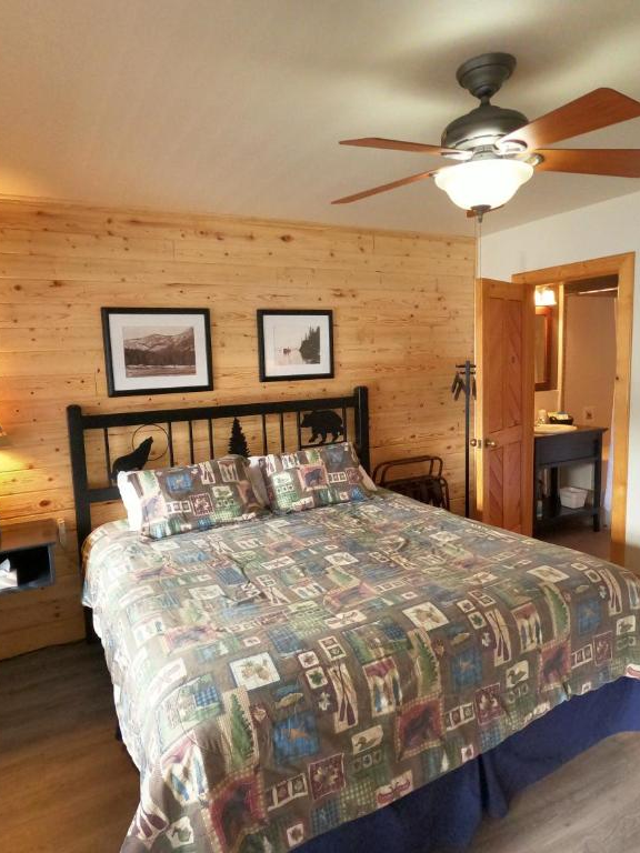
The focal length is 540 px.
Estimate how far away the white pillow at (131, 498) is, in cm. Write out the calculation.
Endpoints: (132, 470), (131, 530)
Actual size ≈ 30.5 cm
Size in pixels = √((132 - 131)² + (530 - 470)²) = 60 px
Depth = focal length · actual size / size in pixels = 540 · 30.5 / 60 = 274.5 cm
